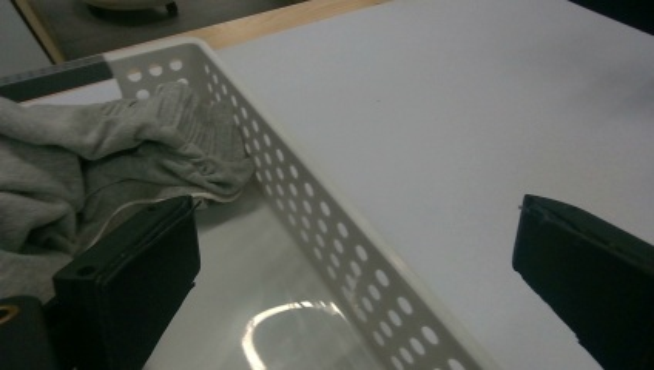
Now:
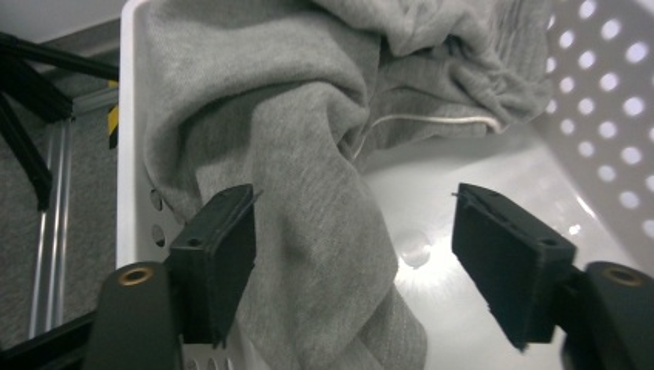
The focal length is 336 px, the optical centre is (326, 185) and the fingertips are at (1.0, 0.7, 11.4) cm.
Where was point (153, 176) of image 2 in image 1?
out of view
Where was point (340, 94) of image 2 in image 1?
[15, 199]
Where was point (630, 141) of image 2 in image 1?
[302, 196]
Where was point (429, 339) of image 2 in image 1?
out of view
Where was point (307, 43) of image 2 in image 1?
out of view
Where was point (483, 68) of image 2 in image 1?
[186, 158]
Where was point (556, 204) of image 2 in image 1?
[275, 250]
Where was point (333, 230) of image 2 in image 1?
out of view
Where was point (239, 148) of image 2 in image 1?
out of view
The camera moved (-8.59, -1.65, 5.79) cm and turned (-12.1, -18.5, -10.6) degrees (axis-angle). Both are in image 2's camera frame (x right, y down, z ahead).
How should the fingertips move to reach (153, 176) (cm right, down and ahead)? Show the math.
In image 1: out of view, so can't triangulate
Estimated depth ≈ 12.5 cm
Right of the camera = (x − centre x) × depth / focal length = (153 − 326) × 12.5 / 336 = -6.4 cm
Down from the camera = (y − centre y) × depth / focal length = (176 − 185) × 12.5 / 336 = -0.3 cm
From the fingertips = (right, down, depth) − fingertips = (-6.4, -0.3, 12.5) − (1.0, 0.7, 11.4) = (-7.4, -1.0, 1.1) cm
Is that point where the fingertips would close? no
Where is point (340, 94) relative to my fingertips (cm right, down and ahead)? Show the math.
In image 1: (15, 199)
Lens distortion: small
Corrected for the turn = (15, 199) rotated by (12.1, 18.5, 10.6) degrees = (177, 93)
Shift in x = 177 − 340 = -163 px
Pixels from centre = 177 − 326 = -149 px
Depth = (focal length × move right − pixels from centre × move ahead) / shift = (336 × (-8.59) − (-149) × 5.79) / (-163) = (-2886.24 − (-862.71)) / (-163) = -2023.53 / (-163) = 12.4 cm
Right of the camera = (x − centre x) × depth / focal length = (340 − 326) × 12.4 / 336 = 0.5 cm
Down from the camera = (y − centre y) × depth / focal length = (94 − 185) × 12.4 / 336 = -3.4 cm
From the fingertips = (right, down, depth) − fingertips = (0.5, -3.4, 12.4) − (1.0, 0.7, 11.4) = (-0.5, -4.1, 1.0) cm
Is that point where the fingertips would close? no
